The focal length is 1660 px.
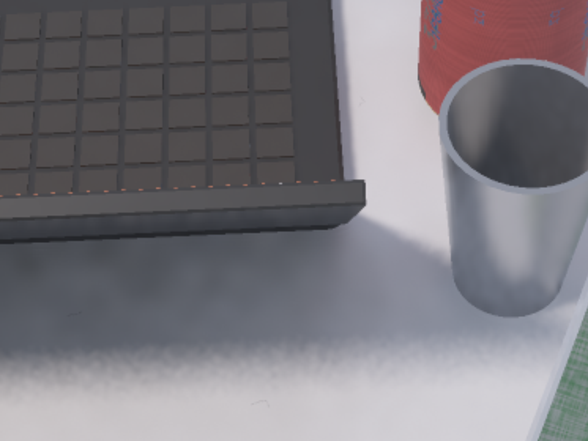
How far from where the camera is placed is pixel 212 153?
718mm

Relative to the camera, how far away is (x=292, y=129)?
724 millimetres

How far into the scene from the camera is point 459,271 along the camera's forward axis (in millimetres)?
671

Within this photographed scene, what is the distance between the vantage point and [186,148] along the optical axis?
719mm

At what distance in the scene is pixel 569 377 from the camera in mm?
1631

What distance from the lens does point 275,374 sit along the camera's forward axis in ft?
2.182

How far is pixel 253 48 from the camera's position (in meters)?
0.754

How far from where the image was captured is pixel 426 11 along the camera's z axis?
0.703 metres
